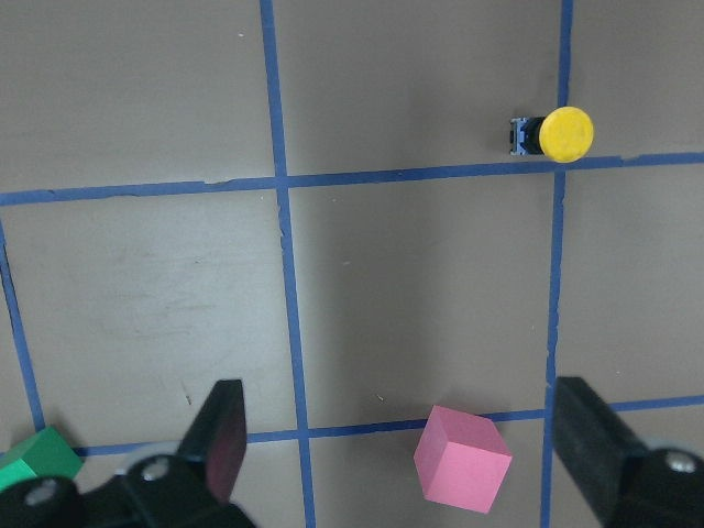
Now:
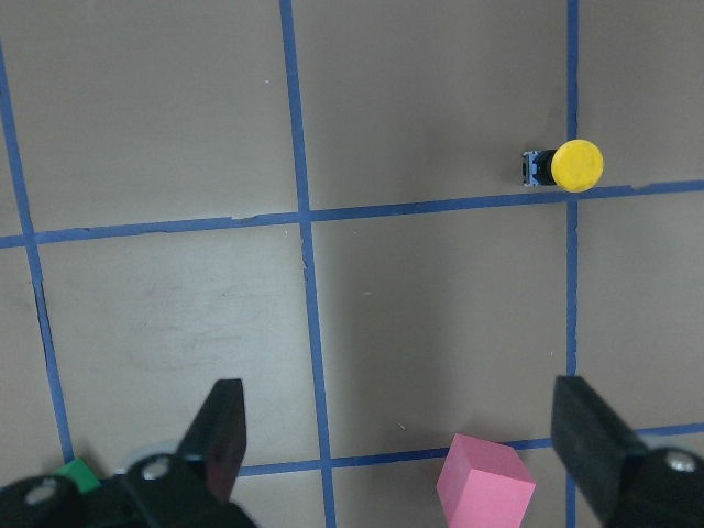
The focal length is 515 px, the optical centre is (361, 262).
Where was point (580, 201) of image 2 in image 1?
[568, 172]
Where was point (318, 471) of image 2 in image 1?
[295, 441]
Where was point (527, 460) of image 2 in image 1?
[504, 432]
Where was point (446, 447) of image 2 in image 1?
[423, 418]
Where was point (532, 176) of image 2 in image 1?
[520, 144]
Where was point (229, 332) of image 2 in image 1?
[203, 301]
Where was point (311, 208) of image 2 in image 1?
[289, 173]
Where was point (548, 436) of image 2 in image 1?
[526, 409]
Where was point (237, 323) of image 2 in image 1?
[211, 292]
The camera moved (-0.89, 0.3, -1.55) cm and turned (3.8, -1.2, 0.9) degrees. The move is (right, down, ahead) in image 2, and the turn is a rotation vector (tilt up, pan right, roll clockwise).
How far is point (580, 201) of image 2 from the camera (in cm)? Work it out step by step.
In image 1: (568, 172)
Lens distortion: small
With the camera's turn undone = (568, 172) rotated by (-3.8, 1.2, -0.9) degrees = (577, 203)
Disparity in x = 577 - 580 = -3 px, too small to triangulate
Depth by eye ~ 46.1 cm
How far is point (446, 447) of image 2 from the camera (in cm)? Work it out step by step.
In image 1: (423, 418)
Lens distortion: small
With the camera's turn undone = (423, 418) rotated by (-3.8, 1.2, -0.9) degrees = (438, 456)
Disparity in y = 456 - 447 = 9 px, too small to triangulate
Depth by eye ~ 49.7 cm
